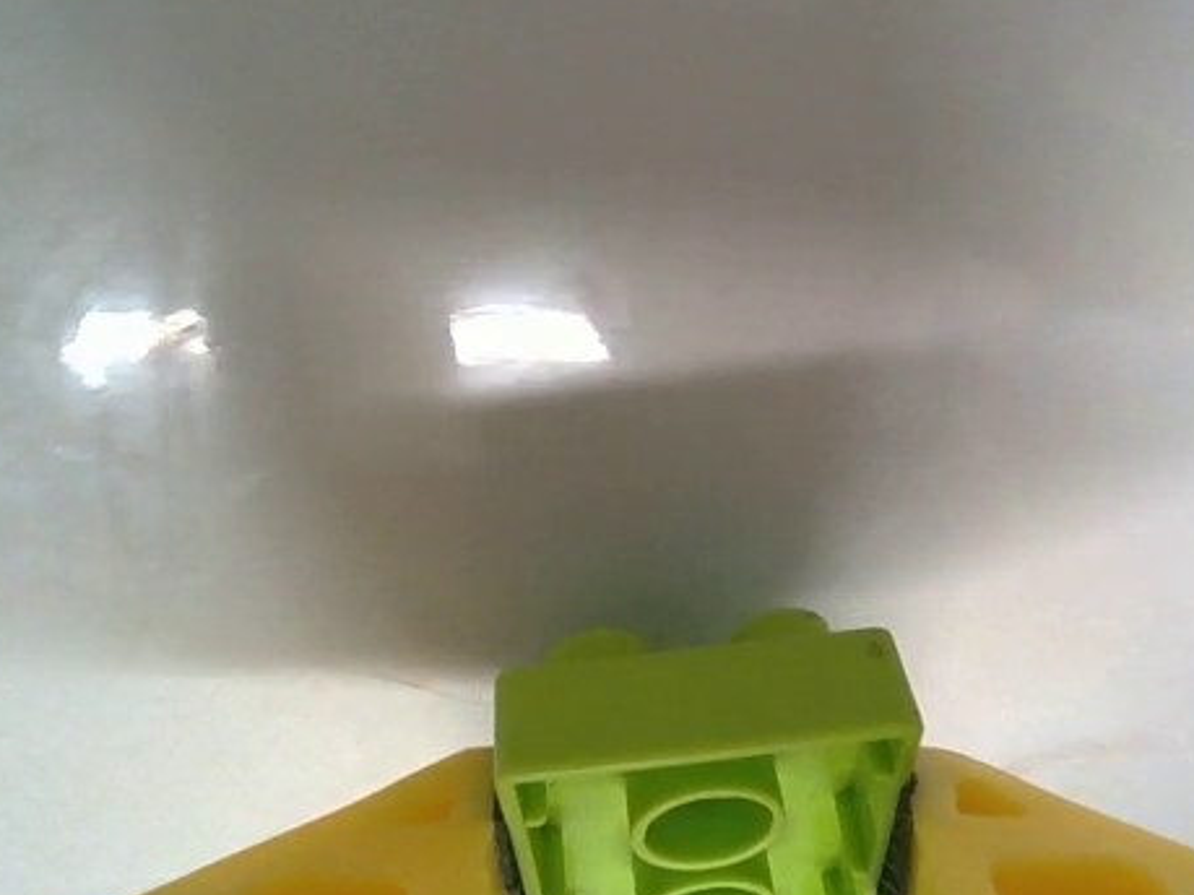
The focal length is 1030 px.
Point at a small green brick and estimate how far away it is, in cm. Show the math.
Position in the image: (698, 794)
Edges: (519, 855), (891, 816)
Apparent span = sqrt((891 - 519)^2 + (855 - 816)^2) = 374 px
True span ≈ 2.9 cm
Distance from the camera = focal length * true span / apparent span = 1030 * 2.9 / 374 = 8.0 cm
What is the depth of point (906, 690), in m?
0.080
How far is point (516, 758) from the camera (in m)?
0.075
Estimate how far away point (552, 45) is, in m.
0.064
